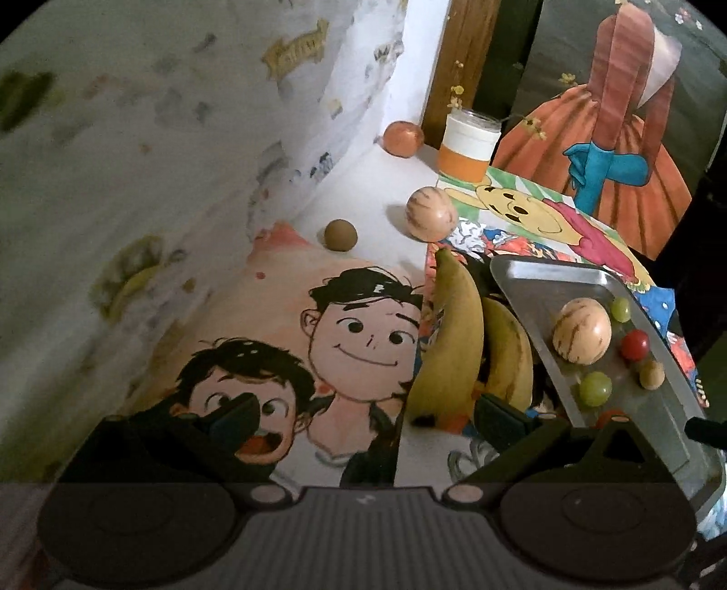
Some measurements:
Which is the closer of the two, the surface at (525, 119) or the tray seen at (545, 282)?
The tray seen at (545, 282)
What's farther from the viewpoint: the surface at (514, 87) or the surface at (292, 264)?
The surface at (514, 87)
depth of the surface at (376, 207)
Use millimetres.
353 mm
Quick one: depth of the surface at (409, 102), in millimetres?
497 mm
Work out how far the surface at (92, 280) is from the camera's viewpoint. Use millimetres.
79 mm
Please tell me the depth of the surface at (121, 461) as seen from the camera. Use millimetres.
61 mm
